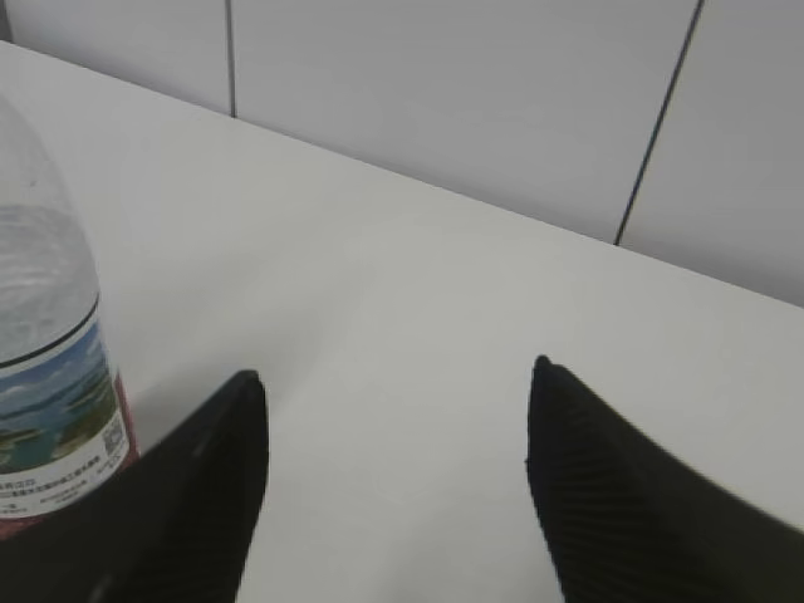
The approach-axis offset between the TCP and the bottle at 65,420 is 6.8 cm.
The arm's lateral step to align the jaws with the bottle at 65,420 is 10.7 cm to the left.
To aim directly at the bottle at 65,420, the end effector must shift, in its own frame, down.
